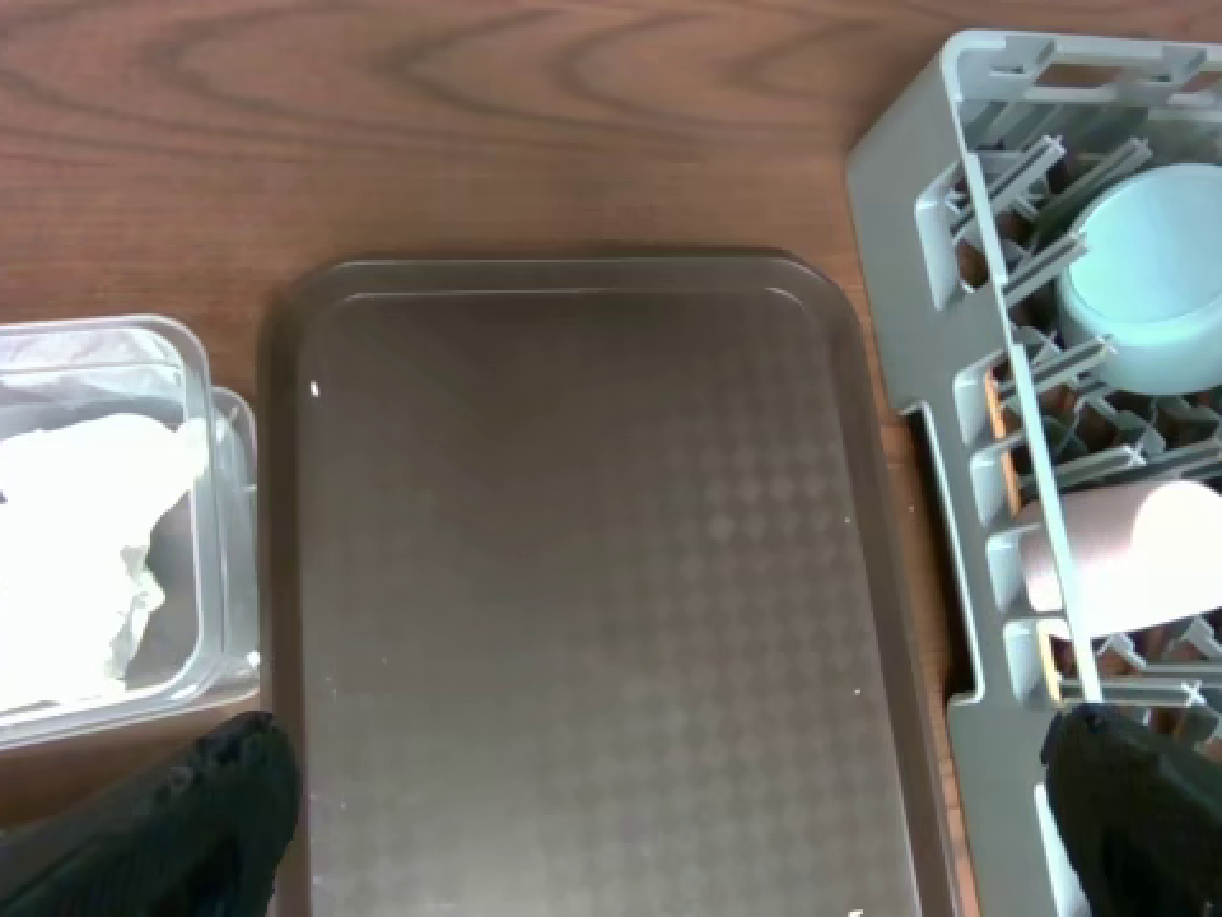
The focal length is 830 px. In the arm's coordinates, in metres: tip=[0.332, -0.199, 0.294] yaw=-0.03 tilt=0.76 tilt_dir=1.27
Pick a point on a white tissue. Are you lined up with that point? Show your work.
White tissue: at (90, 480)
Going straight down, the gripper lands at: (500, 701)
Gap right in the image ≈ -0.169 m
Gap up in the image ≈ 0.083 m
Image right, in the arm's axes = (cos(yaw), sin(yaw)) = (cos(-0.03), sin(-0.03)) = (1.000, -0.030)
Image up, in the arm's axes = (-sin(yaw), cos(yaw)) = (0.030, 1.000)
Move = gap right × image right + gap up × image up = -0.169 × (1.000, -0.030) + 0.083 × (0.030, 1.000) = (-0.167, 0.088) m
New position = tip + move = (0.332, -0.199) + (-0.167, 0.088) = (0.165, -0.111) m
Distance to move = √((-0.167)² + 0.088²) = 0.189 m
Lined up (within 0.02 m)? 0.189 ≥ 0.02, so no
